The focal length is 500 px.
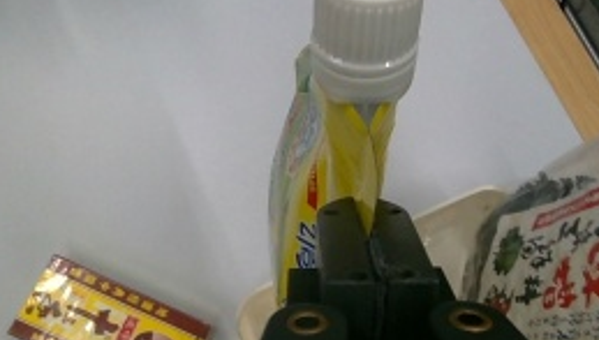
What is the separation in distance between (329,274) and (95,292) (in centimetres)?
30.3

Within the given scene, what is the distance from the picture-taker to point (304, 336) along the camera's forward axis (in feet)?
0.224

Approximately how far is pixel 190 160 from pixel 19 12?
0.609ft

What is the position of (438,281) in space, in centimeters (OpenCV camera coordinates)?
(2.3, 1.8, 8.1)

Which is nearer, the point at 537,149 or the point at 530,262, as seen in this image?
the point at 530,262

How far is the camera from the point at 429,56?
460mm

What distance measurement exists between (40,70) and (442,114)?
1.099 ft

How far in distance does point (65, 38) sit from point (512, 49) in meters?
0.394

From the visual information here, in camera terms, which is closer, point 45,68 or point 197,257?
point 197,257

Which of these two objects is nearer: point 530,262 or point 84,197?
point 530,262

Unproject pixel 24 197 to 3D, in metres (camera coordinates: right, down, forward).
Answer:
(-0.204, 0.021, 0.379)

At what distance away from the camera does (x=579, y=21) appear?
1.370 meters

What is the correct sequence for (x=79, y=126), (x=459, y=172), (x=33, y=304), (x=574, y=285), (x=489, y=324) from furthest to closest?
(x=459, y=172)
(x=79, y=126)
(x=33, y=304)
(x=574, y=285)
(x=489, y=324)

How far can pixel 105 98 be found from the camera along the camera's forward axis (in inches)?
16.12

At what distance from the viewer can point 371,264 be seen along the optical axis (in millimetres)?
87

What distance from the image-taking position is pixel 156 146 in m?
0.403

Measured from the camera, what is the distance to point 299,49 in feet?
1.462

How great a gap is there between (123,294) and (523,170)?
345 mm

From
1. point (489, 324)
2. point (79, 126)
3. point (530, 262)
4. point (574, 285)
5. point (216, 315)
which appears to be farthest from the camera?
point (79, 126)

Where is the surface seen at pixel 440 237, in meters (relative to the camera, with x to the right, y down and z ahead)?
(0.116, 0.055, 0.406)

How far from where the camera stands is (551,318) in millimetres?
237

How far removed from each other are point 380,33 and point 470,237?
350mm

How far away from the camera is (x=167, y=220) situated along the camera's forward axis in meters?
0.387
